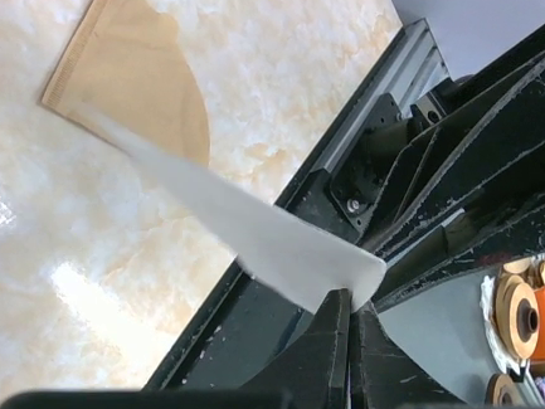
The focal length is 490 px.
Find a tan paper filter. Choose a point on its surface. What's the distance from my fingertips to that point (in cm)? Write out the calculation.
Where the fingertips would meet: pixel (348, 307), depth ~ 14.9 cm
Tan paper filter: pixel (125, 67), depth ~ 33.2 cm
Ahead = object depth - fingertip depth = 33.2 - 14.9 = 18.3 cm
Right of the fingertips ~ -15.1 cm
Down from the fingertips ~ -13.9 cm
Straight-line distance = sqrt(ahead**2 + right**2 + down**2) = sqrt(18.3**2 + (-15.1)**2 + (-13.9)**2) = 27.5 cm
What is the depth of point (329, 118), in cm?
52.0
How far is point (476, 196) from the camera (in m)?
0.188
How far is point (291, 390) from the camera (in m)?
0.078
